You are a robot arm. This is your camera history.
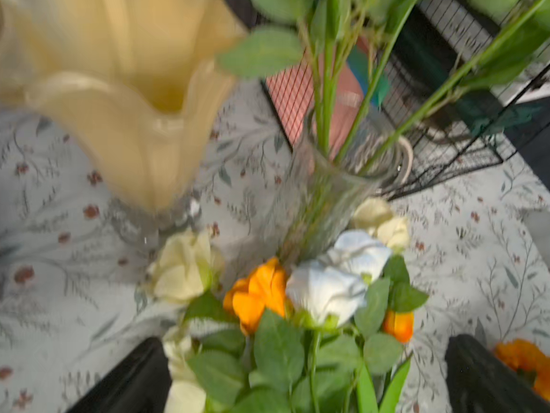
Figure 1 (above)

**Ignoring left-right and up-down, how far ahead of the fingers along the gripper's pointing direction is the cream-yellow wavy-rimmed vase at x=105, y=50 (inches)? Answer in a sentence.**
The cream-yellow wavy-rimmed vase at x=105, y=50 is 7.3 inches ahead.

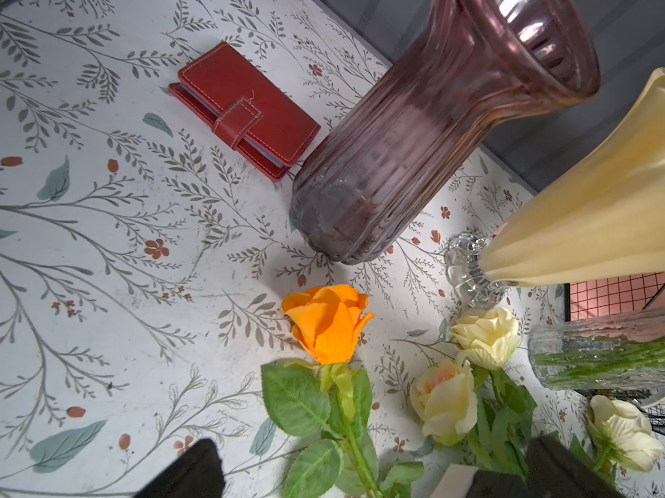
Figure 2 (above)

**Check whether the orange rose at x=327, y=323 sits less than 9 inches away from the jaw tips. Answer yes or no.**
Yes

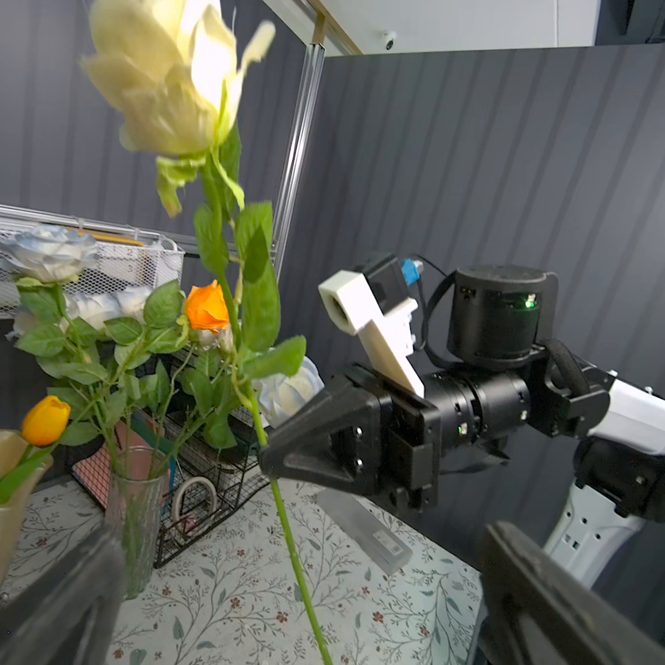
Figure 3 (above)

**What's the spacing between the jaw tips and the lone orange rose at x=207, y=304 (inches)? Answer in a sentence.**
It measures 15.3 inches.

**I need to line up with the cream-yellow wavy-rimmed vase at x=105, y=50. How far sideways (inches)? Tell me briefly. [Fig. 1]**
Approximately 5.7 inches to the left.

